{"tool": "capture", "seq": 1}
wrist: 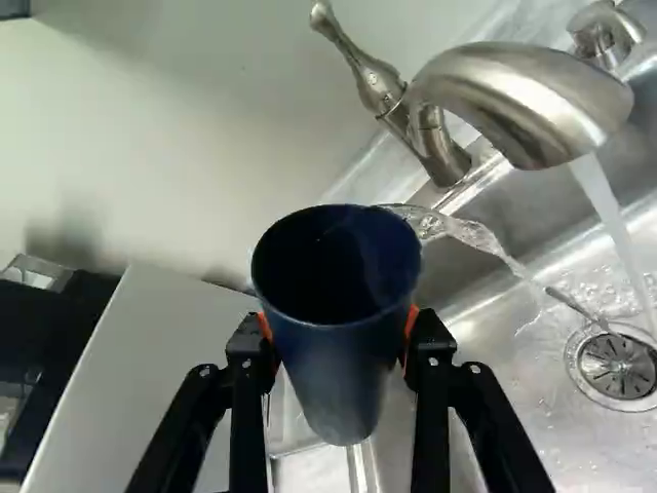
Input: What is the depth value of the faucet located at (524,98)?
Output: 114 mm
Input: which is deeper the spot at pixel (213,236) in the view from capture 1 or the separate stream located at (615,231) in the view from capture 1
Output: the spot at pixel (213,236) in the view from capture 1
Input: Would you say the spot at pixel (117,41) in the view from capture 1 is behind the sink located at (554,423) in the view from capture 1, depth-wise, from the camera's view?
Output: no
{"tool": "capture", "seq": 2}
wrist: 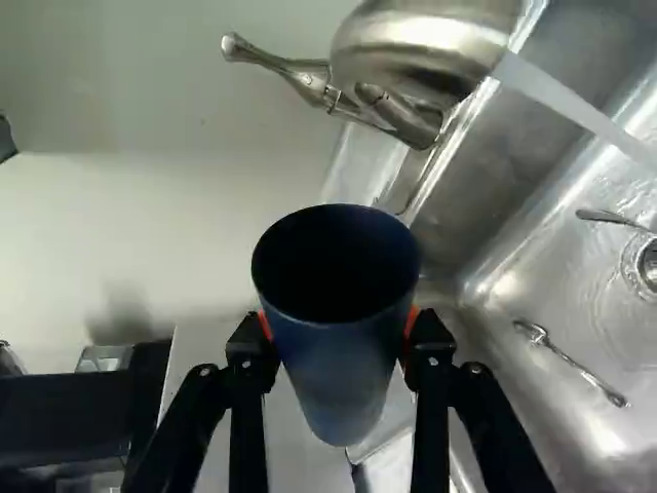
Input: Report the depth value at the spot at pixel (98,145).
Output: 338 mm
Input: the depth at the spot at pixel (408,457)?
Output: 345 mm
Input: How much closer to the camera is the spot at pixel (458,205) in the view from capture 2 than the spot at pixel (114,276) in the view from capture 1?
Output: 77 mm
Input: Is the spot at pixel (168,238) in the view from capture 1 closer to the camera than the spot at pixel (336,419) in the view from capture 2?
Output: no
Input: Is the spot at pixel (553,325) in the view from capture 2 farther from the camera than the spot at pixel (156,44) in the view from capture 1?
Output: yes
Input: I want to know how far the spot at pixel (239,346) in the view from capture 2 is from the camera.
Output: 117 mm
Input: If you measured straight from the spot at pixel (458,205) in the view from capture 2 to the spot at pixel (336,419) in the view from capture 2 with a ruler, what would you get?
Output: 349 mm
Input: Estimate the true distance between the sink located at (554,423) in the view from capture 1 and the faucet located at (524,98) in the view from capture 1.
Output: 453 mm
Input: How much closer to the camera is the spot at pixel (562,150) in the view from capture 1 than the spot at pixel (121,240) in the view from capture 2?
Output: 326 mm
